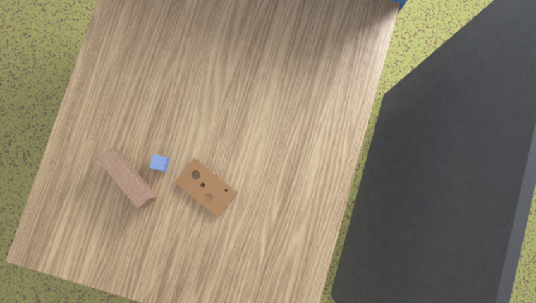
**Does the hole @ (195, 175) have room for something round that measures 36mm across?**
No.

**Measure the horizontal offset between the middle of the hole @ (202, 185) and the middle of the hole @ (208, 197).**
32mm.

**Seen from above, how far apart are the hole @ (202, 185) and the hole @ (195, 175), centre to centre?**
28mm.

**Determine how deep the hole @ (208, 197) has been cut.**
4mm.

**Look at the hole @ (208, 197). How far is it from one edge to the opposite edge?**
19mm.

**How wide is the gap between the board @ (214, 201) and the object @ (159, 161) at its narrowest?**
32mm.

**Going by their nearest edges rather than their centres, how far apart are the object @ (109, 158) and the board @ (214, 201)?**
52mm.

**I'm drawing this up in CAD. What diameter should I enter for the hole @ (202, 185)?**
11mm.

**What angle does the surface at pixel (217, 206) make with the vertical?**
90 deg.

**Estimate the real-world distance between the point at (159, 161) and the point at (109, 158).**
107mm.

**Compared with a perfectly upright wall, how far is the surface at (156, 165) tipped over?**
90 deg.

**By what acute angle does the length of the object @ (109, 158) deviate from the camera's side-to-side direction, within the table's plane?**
49 deg.

